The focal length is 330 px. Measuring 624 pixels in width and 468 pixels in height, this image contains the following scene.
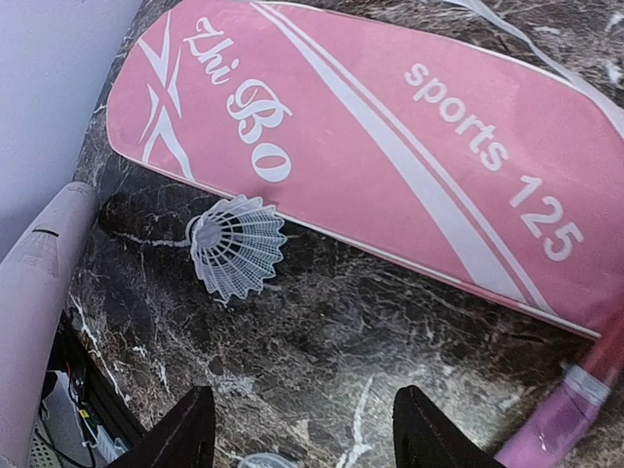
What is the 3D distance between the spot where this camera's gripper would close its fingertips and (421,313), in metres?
0.09

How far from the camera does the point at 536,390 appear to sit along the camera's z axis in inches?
4.79

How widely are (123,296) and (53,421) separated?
485 mm

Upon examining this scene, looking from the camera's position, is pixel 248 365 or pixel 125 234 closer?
pixel 248 365

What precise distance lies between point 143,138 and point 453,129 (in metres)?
0.31

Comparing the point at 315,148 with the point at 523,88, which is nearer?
the point at 523,88

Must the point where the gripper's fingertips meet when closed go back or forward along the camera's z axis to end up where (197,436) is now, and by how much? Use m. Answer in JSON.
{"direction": "back", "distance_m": 0.017}

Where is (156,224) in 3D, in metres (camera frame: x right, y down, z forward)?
(-0.144, -0.010, 0.308)

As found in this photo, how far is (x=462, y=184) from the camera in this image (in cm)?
15.1

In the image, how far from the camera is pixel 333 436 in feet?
0.58

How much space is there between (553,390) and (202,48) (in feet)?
1.31

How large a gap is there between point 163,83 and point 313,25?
0.728 feet

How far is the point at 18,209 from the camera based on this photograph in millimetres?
468

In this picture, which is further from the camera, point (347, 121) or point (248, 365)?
point (248, 365)

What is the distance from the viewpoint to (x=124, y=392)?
1.026 feet

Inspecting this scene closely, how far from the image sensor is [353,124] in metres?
0.19

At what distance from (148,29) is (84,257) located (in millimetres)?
347

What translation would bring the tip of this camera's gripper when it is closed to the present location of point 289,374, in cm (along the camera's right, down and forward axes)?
(-0.9, 3.7, 10.7)

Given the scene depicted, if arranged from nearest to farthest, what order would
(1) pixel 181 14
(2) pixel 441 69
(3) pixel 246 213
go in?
(2) pixel 441 69
(3) pixel 246 213
(1) pixel 181 14

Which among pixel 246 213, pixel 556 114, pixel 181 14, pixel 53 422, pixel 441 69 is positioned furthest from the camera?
pixel 53 422

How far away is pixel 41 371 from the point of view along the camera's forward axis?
0.14m

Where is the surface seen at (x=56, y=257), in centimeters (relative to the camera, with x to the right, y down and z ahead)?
(-19.8, 1.8, 21.8)

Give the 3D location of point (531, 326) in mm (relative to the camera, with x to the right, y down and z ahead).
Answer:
(109, 43, 129)

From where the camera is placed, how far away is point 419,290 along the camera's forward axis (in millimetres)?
165

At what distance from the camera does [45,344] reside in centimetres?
15.9

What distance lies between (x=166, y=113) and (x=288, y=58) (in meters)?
0.17

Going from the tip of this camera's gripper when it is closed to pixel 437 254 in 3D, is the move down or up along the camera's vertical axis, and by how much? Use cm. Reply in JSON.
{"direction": "up", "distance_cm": 4.2}
